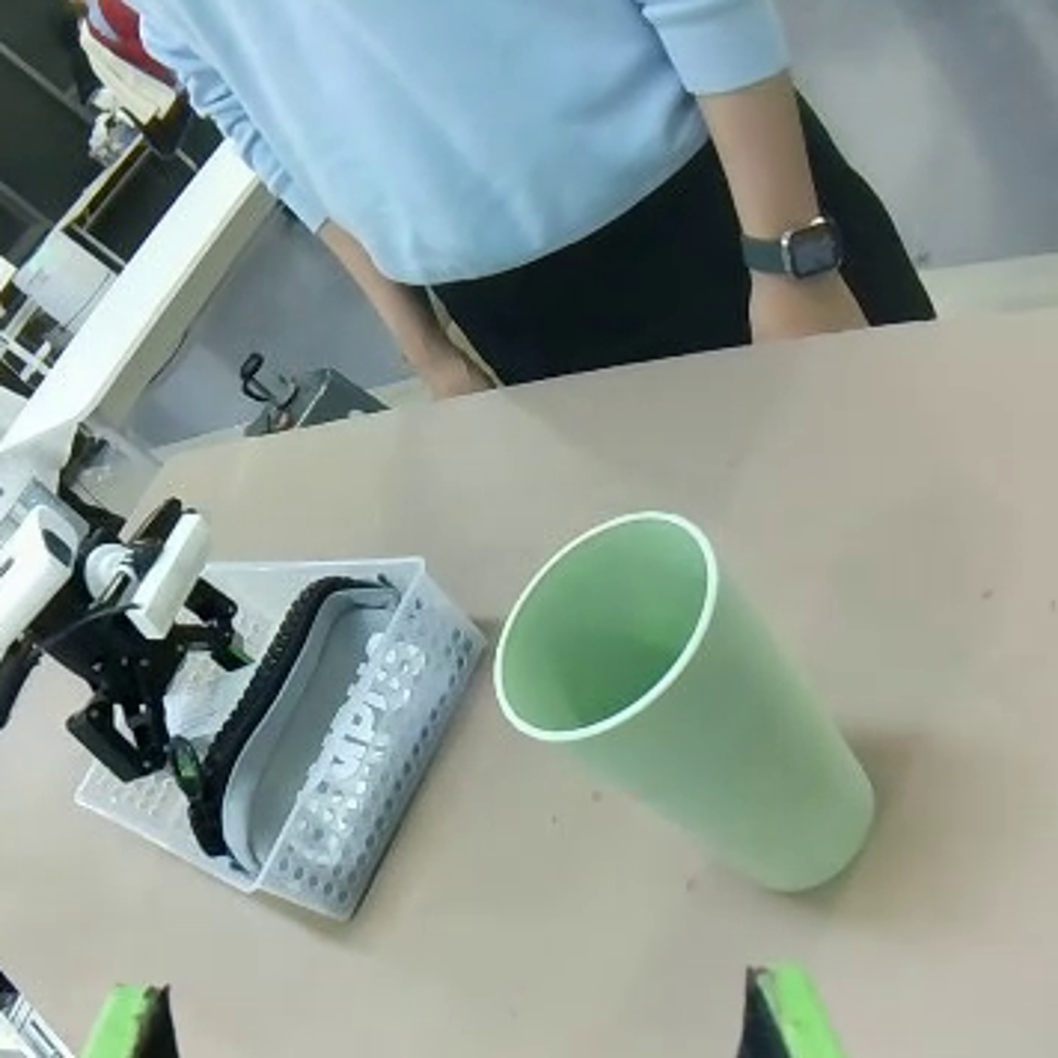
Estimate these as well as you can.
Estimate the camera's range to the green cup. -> 333 mm
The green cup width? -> 70 mm
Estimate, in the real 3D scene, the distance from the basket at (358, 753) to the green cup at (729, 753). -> 284 mm
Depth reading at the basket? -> 584 mm
